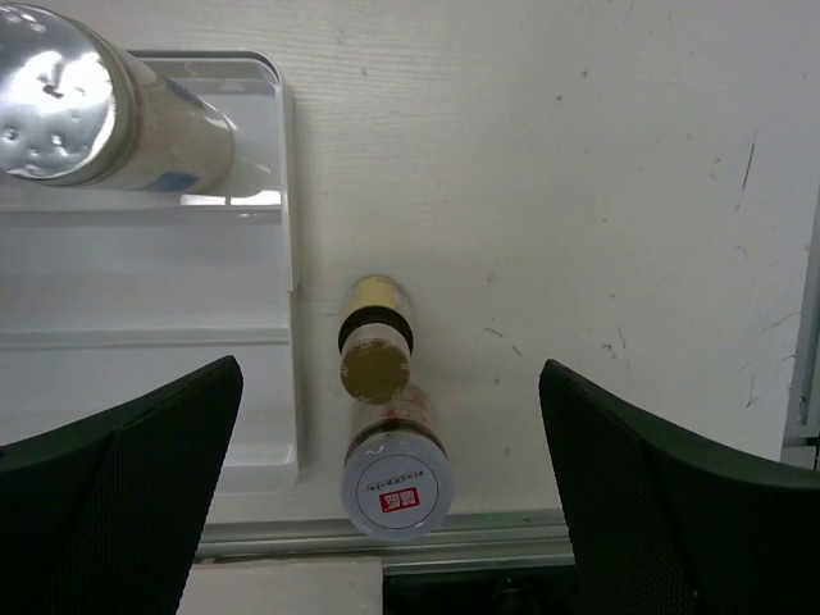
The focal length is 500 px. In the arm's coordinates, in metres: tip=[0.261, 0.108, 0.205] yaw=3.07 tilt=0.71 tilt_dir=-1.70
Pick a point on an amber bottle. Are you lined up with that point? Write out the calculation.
Amber bottle: at (378, 301)
Going straight down, the gripper lands at: (388, 331)
Error right in the picture: about -0.004 m
Error up in the picture: about 0.005 m
Picture right, in the arm's axes = (cos(yaw), sin(yaw)) = (cos(3.07), sin(3.07)) = (-0.997, 0.072)
Picture up, in the arm's axes = (-sin(yaw), cos(yaw)) = (-0.072, -0.997)
Move = error right * picture right + error up * picture up = -0.004 * (-0.997, 0.072) + 0.005 * (-0.072, -0.997) = (0.004, -0.005) m
Target = tip + move = (0.261, 0.108) + (0.004, -0.005) = (0.265, 0.103) m
Distance to move = sqrt(0.004^2 + (-0.005)^2) = 0.006 m
Lined up (within 0.02 m)? 0.006 < 0.02, so yes
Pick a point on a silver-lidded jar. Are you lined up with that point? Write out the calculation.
Silver-lidded jar: at (397, 479)
Going straight down, the gripper lands at: (388, 331)
Error right in the picture: about 0.006 m
Error up in the picture: about -0.091 m
Picture right, in the arm's axes = (cos(yaw), sin(yaw)) = (cos(3.07), sin(3.07)) = (-0.997, 0.072)
Picture up, in the arm's axes = (-sin(yaw), cos(yaw)) = (-0.072, -0.997)
Move = error right * picture right + error up * picture up = 0.006 * (-0.997, 0.072) + (-0.091) * (-0.072, -0.997) = (0.001, 0.091) m
Target = tip + move = (0.261, 0.108) + (0.001, 0.091) = (0.262, 0.199) m
Distance to move = sqrt(0.001^2 + 0.091^2) = 0.091 m
Lined up (within 0.02 m)? 0.091 >= 0.02, so no
